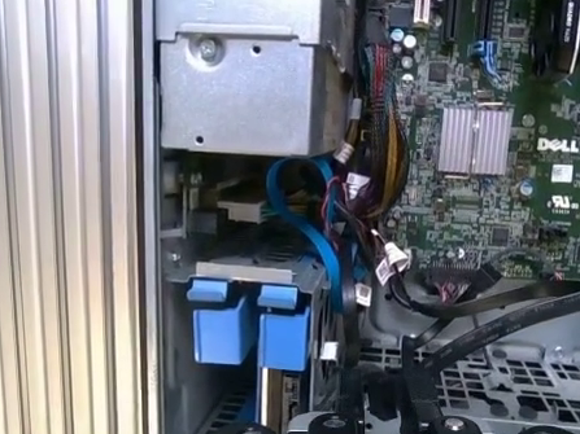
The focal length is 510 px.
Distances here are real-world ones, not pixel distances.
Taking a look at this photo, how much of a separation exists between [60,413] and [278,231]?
0.287 metres

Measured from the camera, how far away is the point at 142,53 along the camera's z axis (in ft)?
0.683

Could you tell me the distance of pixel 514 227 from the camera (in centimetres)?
33.2

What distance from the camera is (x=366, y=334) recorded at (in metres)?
0.373

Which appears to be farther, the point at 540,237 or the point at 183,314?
the point at 540,237

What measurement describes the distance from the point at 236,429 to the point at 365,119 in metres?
0.258

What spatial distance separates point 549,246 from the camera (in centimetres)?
33.0

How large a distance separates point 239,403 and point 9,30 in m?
0.319

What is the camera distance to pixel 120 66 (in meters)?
0.391

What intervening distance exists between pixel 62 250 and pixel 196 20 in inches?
10.95

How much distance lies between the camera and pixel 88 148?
404mm

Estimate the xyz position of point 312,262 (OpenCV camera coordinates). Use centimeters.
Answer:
(1.1, 2.3, 25.6)

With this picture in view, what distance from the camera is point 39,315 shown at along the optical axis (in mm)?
432

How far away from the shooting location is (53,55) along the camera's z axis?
398 millimetres

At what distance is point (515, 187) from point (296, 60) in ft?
0.649

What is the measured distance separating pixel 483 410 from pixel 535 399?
0.039 metres

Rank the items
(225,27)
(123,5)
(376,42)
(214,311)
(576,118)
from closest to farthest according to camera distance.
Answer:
(225,27) < (214,311) < (376,42) < (576,118) < (123,5)

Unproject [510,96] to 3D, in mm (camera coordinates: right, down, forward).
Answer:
(142, -78, 318)

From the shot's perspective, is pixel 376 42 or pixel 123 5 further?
pixel 123 5

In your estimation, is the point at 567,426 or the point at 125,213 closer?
the point at 567,426

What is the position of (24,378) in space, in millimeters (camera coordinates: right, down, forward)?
(-221, 136, 445)

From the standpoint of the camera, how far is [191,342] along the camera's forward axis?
0.275m

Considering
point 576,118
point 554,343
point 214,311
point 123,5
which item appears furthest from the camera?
point 123,5
